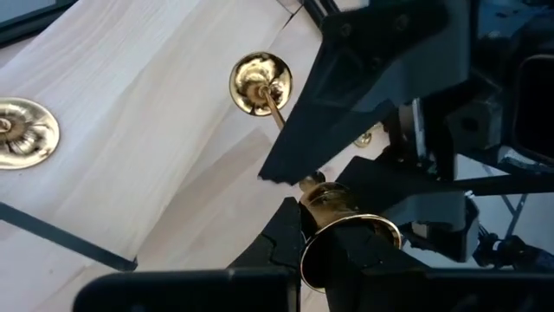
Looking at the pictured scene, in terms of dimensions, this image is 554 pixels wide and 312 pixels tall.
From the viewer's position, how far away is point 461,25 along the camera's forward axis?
92mm

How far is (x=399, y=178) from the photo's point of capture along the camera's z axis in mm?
134

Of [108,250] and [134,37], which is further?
[134,37]

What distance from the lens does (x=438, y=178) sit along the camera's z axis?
0.451 feet

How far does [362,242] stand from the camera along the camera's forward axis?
69 mm

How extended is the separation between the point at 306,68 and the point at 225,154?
0.28 meters

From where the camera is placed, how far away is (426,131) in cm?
14.0

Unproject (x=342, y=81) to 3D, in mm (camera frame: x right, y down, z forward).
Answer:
(25, -31, 110)

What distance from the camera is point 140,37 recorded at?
0.32m

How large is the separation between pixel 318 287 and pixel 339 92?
69 mm

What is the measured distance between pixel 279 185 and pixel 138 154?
0.946 ft

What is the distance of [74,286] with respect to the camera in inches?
14.52

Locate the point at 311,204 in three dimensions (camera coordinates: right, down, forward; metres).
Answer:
(0.011, 0.016, 0.097)

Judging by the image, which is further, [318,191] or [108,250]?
[108,250]

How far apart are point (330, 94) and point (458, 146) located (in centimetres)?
7.4

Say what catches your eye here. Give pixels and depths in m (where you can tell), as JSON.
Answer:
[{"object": "gold flower-like disc", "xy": [22, 130], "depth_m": 0.248}, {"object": "gold candle stick holder", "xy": [275, 103]}]

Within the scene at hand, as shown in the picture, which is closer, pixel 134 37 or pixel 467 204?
pixel 467 204

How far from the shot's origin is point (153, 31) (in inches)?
12.95
